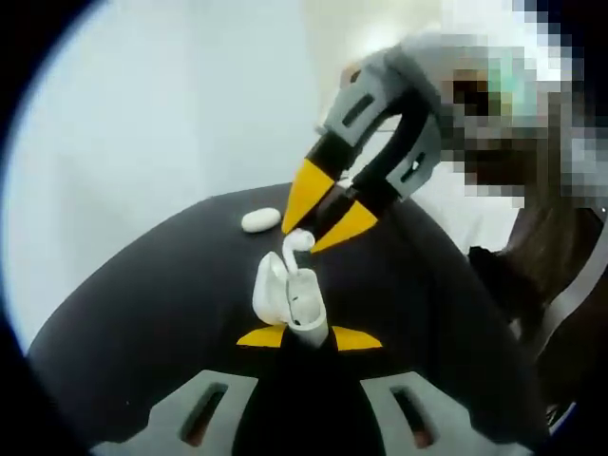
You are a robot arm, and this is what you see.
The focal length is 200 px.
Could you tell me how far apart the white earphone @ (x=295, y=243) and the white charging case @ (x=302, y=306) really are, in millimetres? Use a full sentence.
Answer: The real-world distance between the white earphone @ (x=295, y=243) and the white charging case @ (x=302, y=306) is approximately 46 millimetres.
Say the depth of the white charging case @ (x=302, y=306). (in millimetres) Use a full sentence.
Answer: The camera is separated from the white charging case @ (x=302, y=306) by 109 millimetres.
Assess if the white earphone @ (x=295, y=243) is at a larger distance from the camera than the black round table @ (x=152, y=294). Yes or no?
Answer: No
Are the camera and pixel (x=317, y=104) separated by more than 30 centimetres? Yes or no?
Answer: Yes
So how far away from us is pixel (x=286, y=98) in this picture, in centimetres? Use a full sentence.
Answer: In this image, the depth of pixel (x=286, y=98) is roughly 55.7 centimetres.
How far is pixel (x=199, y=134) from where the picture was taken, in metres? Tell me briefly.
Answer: Pixel (x=199, y=134) sits 0.620 metres from the camera.
